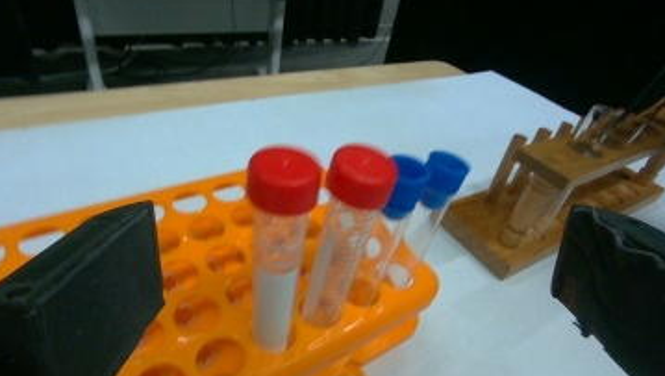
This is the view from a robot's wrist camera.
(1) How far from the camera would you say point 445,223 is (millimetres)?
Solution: 304 millimetres
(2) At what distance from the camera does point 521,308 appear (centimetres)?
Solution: 25.6 centimetres
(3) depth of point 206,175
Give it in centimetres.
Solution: 30.8 centimetres
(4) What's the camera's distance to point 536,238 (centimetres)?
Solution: 29.1 centimetres
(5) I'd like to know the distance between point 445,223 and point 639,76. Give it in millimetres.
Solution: 876 millimetres
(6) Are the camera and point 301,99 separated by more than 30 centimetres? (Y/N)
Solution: Y
